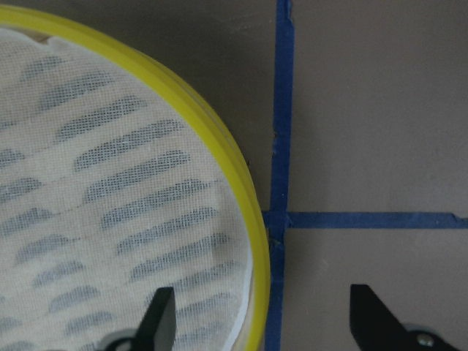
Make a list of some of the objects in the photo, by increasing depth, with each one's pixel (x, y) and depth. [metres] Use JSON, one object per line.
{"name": "yellow embroidery hoop", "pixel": [199, 115], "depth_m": 0.125}
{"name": "white patterned fabric", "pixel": [109, 197], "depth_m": 0.167}
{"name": "blue tape", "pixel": [277, 223], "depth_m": 0.197}
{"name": "blue tape", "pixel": [395, 220], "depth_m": 0.197}

